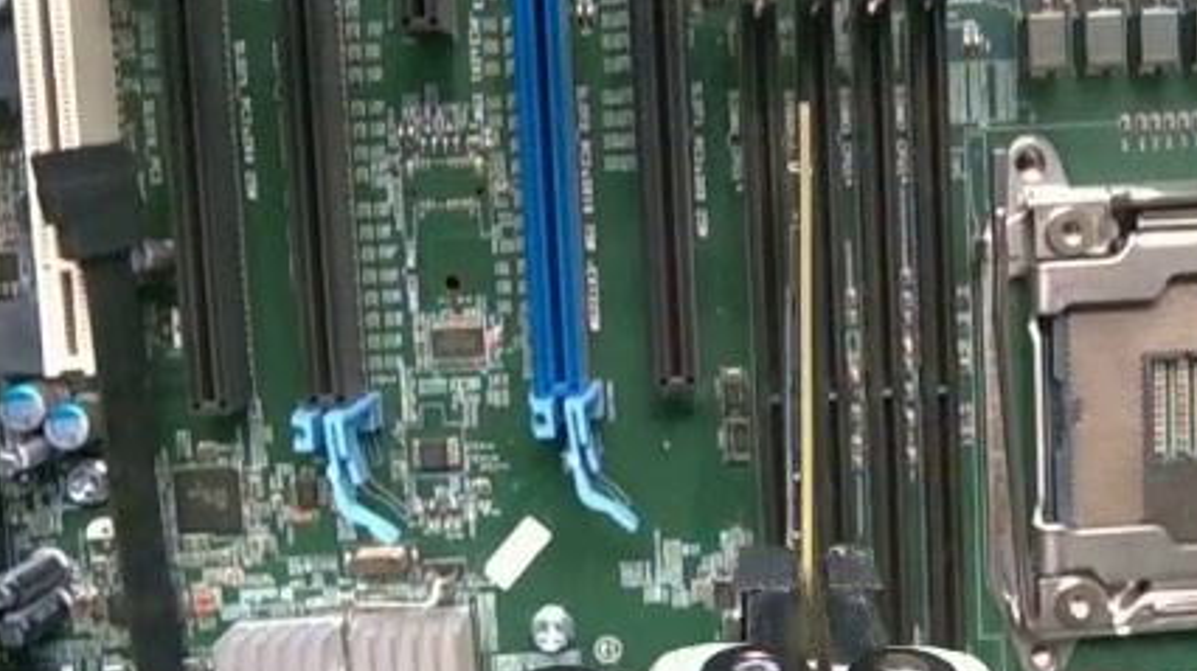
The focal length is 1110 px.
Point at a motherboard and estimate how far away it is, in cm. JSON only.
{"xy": [779, 88], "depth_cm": 20.0}
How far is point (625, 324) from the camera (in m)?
0.203
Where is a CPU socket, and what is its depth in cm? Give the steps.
Position in the image: (1184, 481)
Edge pixels: (1174, 189), (1192, 627)
Size in the image = √((1192 − 1174)² + (627 − 189)²) = 438 px
True size ≈ 8.2 cm
Distance from the camera = focal length × true size ÷ size in the image = 1110 × 8.2 ÷ 438 = 20.8 cm
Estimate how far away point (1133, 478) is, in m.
0.205
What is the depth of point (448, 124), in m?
0.199
